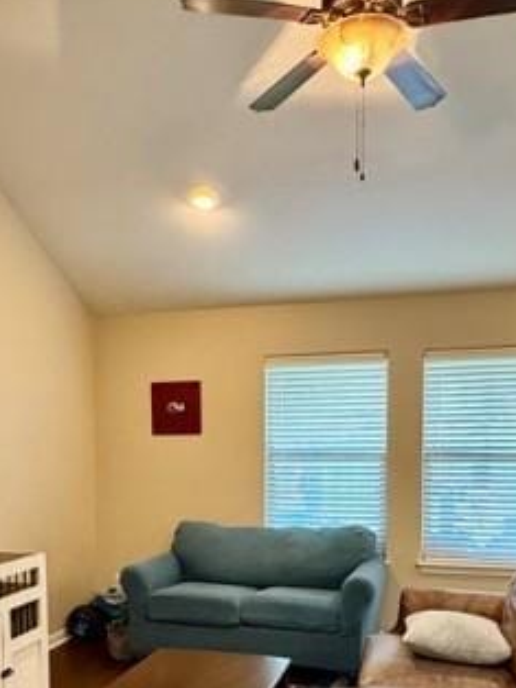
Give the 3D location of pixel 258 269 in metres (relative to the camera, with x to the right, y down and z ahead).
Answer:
(0.00, -0.44, 4.97)

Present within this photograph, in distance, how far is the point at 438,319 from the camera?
5005mm

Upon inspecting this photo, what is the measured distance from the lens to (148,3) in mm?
3447

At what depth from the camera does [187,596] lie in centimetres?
408

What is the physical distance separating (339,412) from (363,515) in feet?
2.50

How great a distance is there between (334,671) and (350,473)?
1.53 metres

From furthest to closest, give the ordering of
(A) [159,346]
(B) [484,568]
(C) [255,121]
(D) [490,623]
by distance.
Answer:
(A) [159,346]
(B) [484,568]
(C) [255,121]
(D) [490,623]

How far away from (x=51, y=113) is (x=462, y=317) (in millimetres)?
2836

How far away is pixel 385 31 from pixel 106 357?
147 inches

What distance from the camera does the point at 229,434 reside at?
5.29 m

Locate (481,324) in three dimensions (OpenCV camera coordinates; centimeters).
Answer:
(152, -8, 493)

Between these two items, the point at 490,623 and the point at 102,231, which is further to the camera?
the point at 102,231

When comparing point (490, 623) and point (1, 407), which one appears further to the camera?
point (1, 407)

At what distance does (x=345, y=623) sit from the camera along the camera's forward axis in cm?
378

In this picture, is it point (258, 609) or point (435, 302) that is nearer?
point (258, 609)

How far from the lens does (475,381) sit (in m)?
4.91

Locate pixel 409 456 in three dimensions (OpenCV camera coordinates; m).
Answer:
(1.06, 0.83, 4.93)

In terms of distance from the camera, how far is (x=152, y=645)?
13.4ft

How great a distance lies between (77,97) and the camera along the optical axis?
3.91 metres

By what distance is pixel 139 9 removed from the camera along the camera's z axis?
3.48 m

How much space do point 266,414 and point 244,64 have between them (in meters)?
2.41

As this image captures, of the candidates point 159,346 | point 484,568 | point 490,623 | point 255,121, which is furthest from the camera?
point 159,346

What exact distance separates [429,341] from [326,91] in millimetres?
1928
